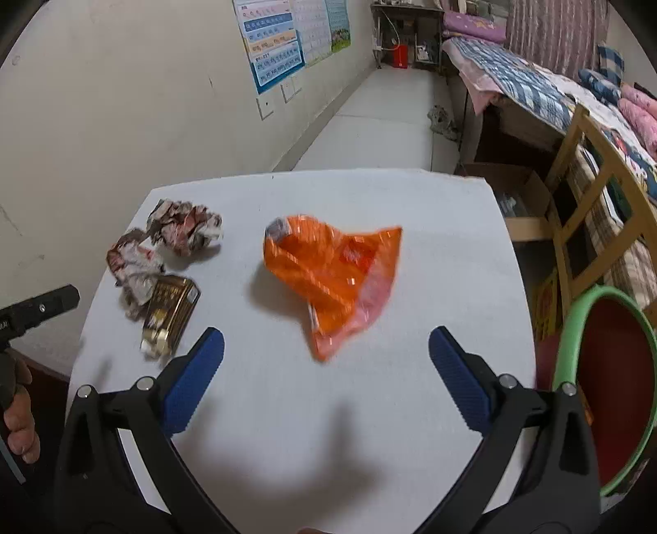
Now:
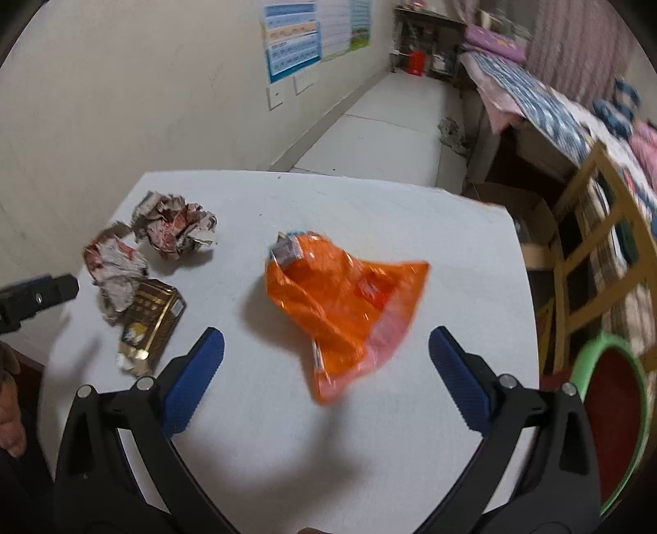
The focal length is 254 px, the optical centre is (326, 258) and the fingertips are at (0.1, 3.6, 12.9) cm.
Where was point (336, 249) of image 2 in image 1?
[319, 224]
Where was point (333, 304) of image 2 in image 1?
[321, 269]
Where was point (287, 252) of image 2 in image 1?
[279, 230]
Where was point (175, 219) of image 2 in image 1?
[186, 220]
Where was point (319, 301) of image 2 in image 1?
[308, 267]
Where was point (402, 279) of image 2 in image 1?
[380, 244]
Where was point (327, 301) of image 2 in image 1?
[316, 267]
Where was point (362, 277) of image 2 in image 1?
[345, 245]
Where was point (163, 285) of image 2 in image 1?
[178, 278]
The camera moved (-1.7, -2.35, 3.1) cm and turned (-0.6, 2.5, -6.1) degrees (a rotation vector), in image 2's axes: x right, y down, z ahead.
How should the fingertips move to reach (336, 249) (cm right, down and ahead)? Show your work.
In image 1: (319, 224)
Lens distortion: small
Without the rotation = (319, 224) rotated by (0.6, -2.5, 6.1) degrees = (312, 220)
Shift in y = 220 - 249 = -29 px
Pixels from centre = 220 - 258 = -38 px
Depth = (focal length · move down - pixels from centre · move ahead) / shift = (254 · (-2.35) - (-38) · 3.1) / (-29) = (-596.9 - (-117.8)) / (-29) = -479.1 / (-29) = 16.5 cm
Right of the camera = (x - centre x) · depth / focal length = (336 - 326) · 16.5 / 254 = 0.6 cm
Down from the camera = (y - centre y) · depth / focal length = (249 - 258) · 16.5 / 254 = -0.6 cm
From the fingertips = (right, down, depth) - fingertips = (0.6, -0.6, 16.5) - (0.1, 3.6, 12.9) = (0.5, -4.2, 3.6) cm
Between the fingers? no
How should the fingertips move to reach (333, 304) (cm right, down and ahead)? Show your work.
In image 1: (321, 269)
Lens distortion: small
Without the rotation = (321, 269) rotated by (0.6, -2.5, 6.1) degrees = (309, 265)
Shift in y = 265 - 304 = -39 px
Pixels from centre = 265 - 258 = 7 px
Depth = (focal length · move down - pixels from centre · move ahead) / shift = (254 · (-2.35) - 7 · 3.1) / (-39) = (-596.9 - 21.7) / (-39) = -618.6 / (-39) = 15.9 cm
Right of the camera = (x - centre x) · depth / focal length = (333 - 326) · 15.9 / 254 = 0.4 cm
Down from the camera = (y - centre y) · depth / focal length = (304 - 258) · 15.9 / 254 = 2.9 cm
From the fingertips = (right, down, depth) - fingertips = (0.4, 2.9, 15.9) - (0.1, 3.6, 12.9) = (0.3, -0.7, 3.0) cm
Between the fingers? no
